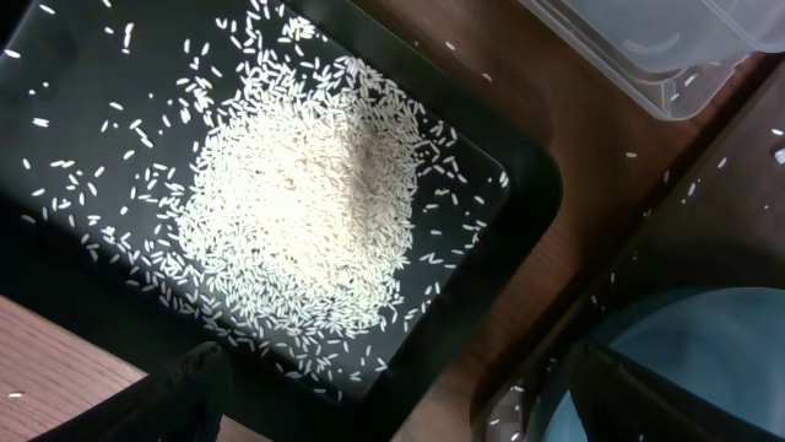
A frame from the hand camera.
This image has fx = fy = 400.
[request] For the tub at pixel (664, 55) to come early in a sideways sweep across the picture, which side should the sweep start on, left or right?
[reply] right
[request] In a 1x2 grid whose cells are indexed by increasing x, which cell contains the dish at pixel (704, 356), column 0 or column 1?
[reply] column 1
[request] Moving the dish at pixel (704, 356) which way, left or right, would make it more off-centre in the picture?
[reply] right
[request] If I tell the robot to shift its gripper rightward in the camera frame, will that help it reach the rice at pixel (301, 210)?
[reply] no
